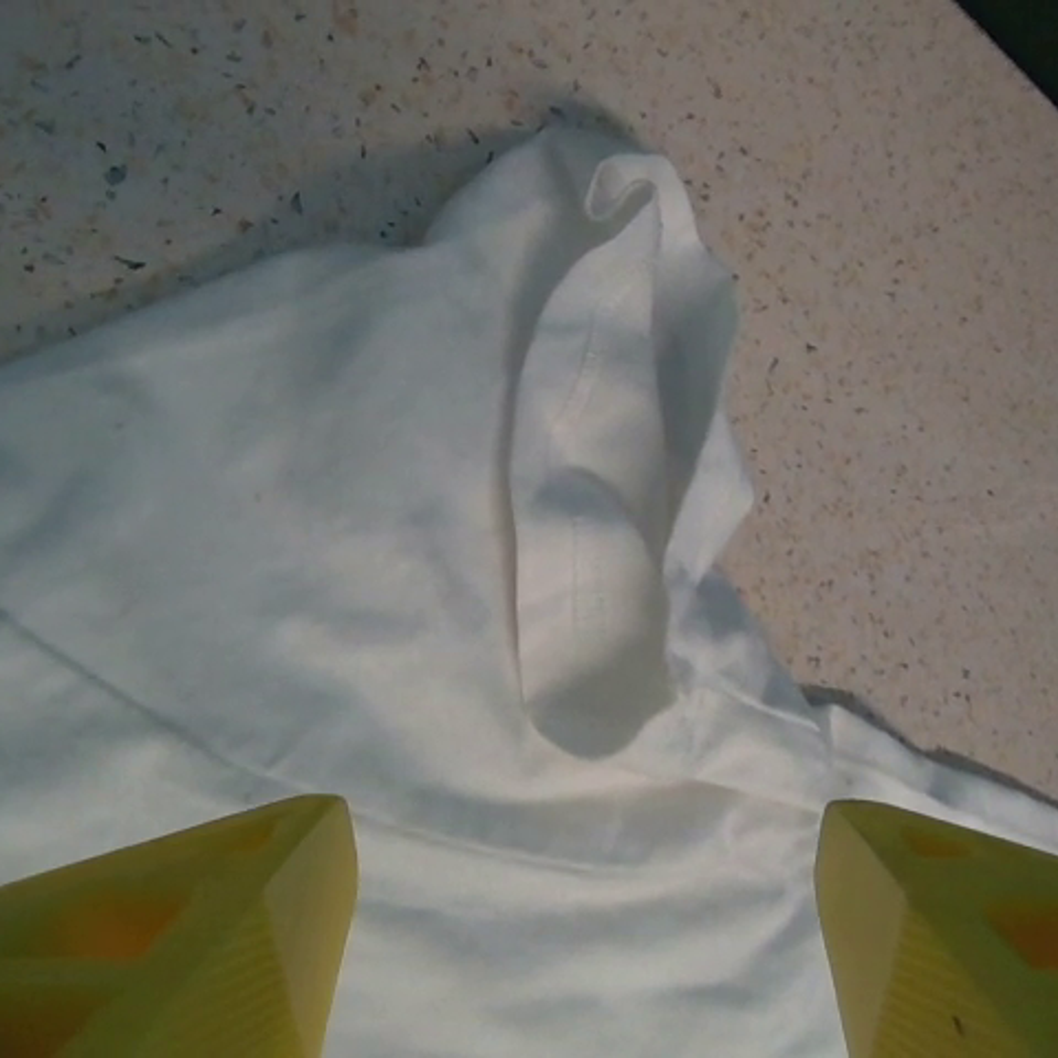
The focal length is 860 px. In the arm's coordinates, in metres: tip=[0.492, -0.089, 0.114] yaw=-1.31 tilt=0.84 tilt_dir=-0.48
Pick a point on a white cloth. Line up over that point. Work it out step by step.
White cloth: pixel (355, 523)
Going straight down, the gripper lands at: (294, 742)
Error right in the image ≈ 0.011 m
Error up in the image ≈ 0.045 m
Image right, in the arm's axes = (cos(yaw), sin(yaw)) = (cos(-1.31), sin(-1.31)) = (0.258, -0.966)
Image up, in the arm's axes = (-sin(yaw), cos(yaw)) = (0.966, 0.258)
Move = error right * image right + error up * image up = 0.011 * (0.258, -0.966) + 0.045 * (0.966, 0.258) = (0.046, 0.001) m
Goal = tip + move = (0.492, -0.089) + (0.046, 0.001) = (0.538, -0.088) m
Distance to move = sqrt(0.046^2 + 0.001^2) = 0.046 m
Lined up before moving (within 0.02 m)? 0.046 >= 0.02, so no
